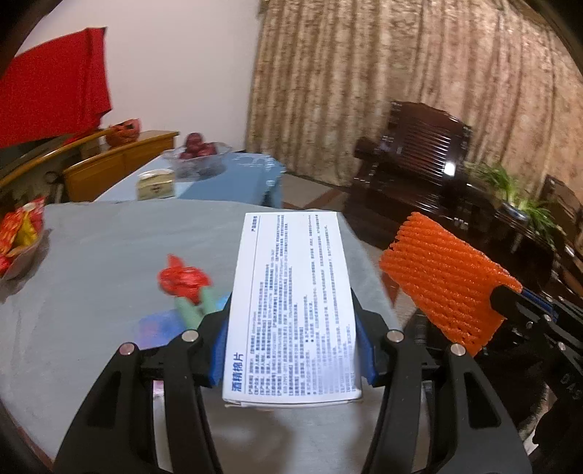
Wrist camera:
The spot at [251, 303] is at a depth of 9.4 cm.
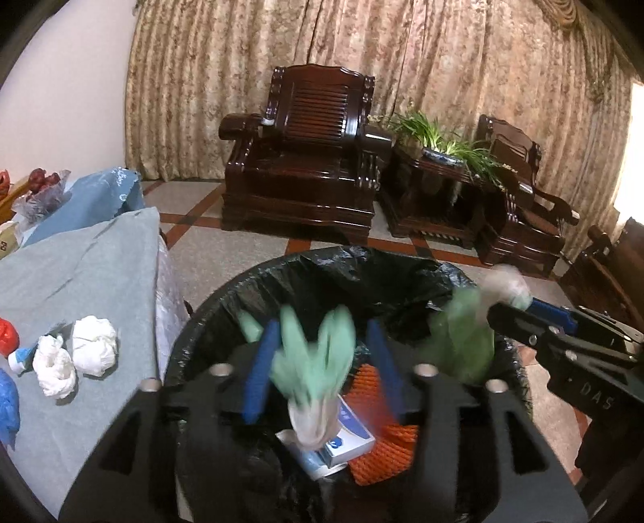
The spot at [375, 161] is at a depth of 113.2 cm.
